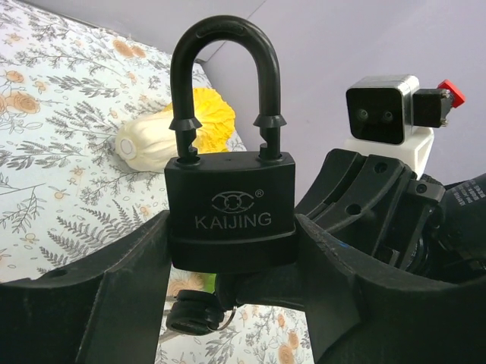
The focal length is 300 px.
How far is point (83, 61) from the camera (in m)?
0.456
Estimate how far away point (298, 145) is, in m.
0.699
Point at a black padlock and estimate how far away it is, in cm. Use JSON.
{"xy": [231, 199], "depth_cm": 11.7}
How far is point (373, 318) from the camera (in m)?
0.064
